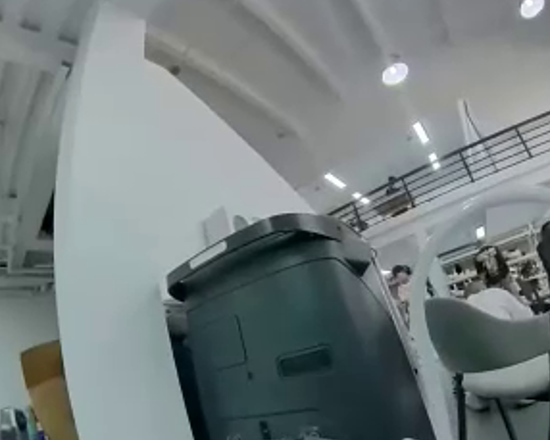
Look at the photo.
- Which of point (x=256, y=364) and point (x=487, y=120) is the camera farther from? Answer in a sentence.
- In this photo, of point (x=256, y=364) and point (x=487, y=120), the more distant one is point (x=487, y=120).
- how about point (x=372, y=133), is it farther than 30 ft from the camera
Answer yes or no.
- No
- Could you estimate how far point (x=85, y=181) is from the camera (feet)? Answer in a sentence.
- Point (x=85, y=181) appears at a camera distance of 2.5 ft.
